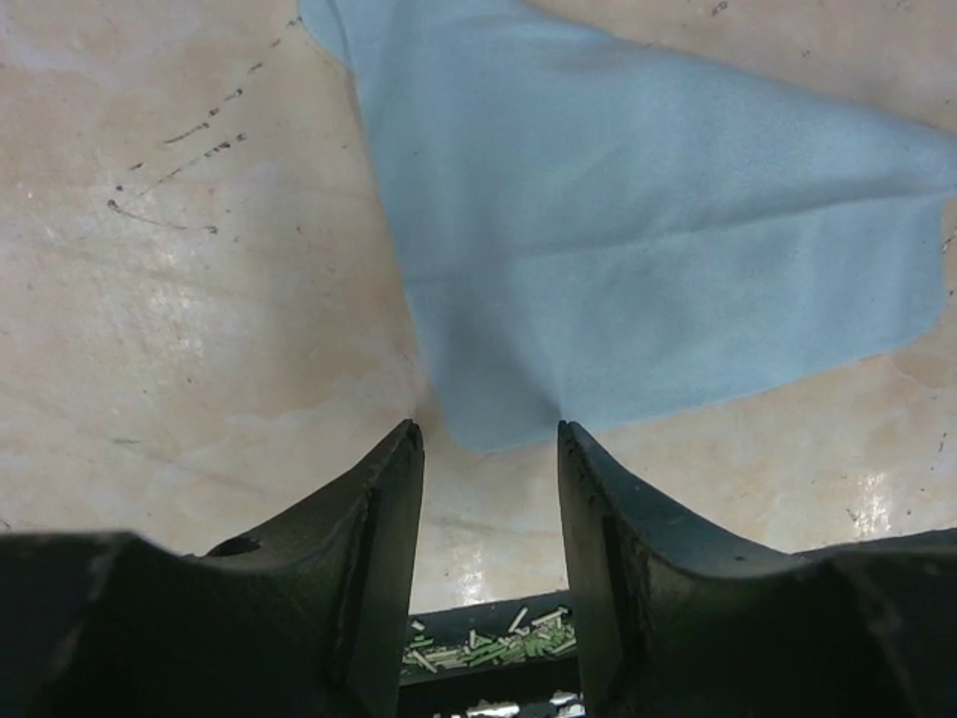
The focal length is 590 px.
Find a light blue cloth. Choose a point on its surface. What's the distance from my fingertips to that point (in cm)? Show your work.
Where the fingertips would meet: at (489, 435), depth: about 14.9 cm
Light blue cloth: at (639, 232), depth: about 13.9 cm
Forward = object depth - fingertip depth = 13.9 - 14.9 = -1.0 cm
Right of the fingertips: about 3.6 cm
Down from the fingertips: about -4.9 cm
Total distance = sqrt(forward^2 + right^2 + down^2) = sqrt((-1.0)^2 + 3.6^2 + (-4.9)^2) = 6.2 cm
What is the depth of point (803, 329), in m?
0.152
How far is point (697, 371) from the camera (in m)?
0.154
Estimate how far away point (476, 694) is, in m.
0.195
